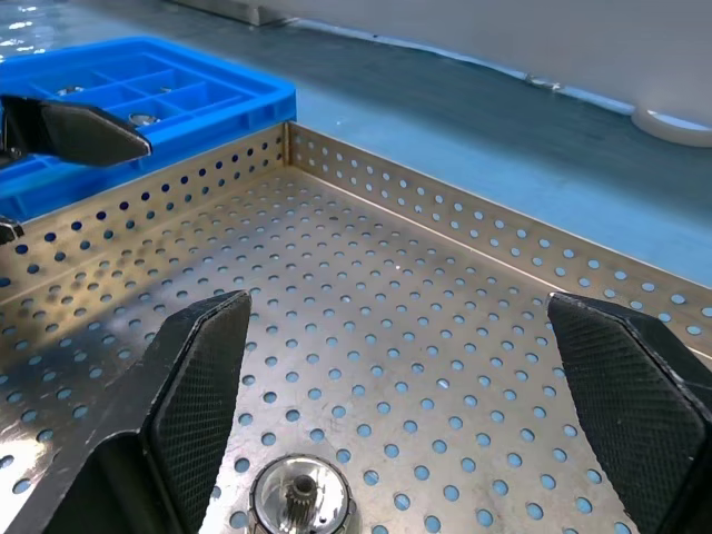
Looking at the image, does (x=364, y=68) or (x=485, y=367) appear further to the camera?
(x=364, y=68)

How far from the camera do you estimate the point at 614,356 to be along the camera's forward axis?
3.05 inches

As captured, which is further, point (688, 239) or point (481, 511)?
point (688, 239)

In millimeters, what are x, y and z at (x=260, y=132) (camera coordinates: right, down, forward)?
(-70, -106, 346)

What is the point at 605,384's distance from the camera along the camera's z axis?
0.079 meters

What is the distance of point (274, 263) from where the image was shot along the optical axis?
0.904 feet

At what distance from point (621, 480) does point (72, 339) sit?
0.242 metres

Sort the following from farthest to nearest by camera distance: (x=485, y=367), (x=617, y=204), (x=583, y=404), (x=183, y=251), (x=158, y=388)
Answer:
(x=617, y=204)
(x=183, y=251)
(x=485, y=367)
(x=583, y=404)
(x=158, y=388)

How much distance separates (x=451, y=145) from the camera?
433 millimetres

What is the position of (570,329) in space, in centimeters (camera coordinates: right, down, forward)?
(4.7, 1.3, 9.3)

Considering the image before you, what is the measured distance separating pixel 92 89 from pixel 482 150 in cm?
36.2

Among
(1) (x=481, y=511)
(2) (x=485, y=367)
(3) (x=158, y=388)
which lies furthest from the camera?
(2) (x=485, y=367)

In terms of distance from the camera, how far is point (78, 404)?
0.197 metres

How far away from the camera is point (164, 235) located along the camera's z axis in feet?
0.970

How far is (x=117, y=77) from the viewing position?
1.464ft

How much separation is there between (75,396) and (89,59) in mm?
368

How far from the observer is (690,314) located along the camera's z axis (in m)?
0.233

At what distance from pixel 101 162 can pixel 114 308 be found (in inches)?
3.30

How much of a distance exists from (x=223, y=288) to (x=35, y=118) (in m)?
0.121

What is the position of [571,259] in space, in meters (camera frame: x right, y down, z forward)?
(0.130, -0.005, 0.258)

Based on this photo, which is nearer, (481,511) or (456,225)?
(481,511)

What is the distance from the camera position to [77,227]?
264 mm
